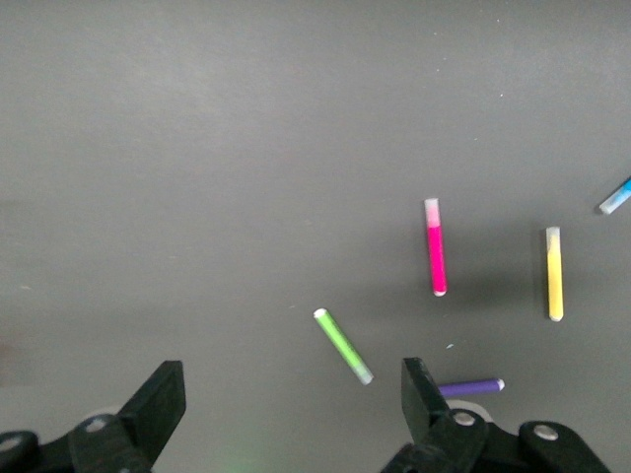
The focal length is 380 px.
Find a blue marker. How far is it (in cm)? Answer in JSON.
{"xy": [616, 199], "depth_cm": 48.7}
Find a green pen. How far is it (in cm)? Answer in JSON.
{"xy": [338, 339], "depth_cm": 53.3}
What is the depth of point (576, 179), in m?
0.486
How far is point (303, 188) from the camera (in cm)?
49.2
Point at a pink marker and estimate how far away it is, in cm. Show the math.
Position in the image: (435, 232)
Edge pixels: (431, 199), (440, 295)
Size in pixels = √((440 - 431)² + (295 - 199)²) = 96 px
Actual size ≈ 13.2 cm
Distance from the camera = focal length · actual size / size in pixels = 380 · 13.2 / 96 = 52.2 cm
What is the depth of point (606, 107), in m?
0.463
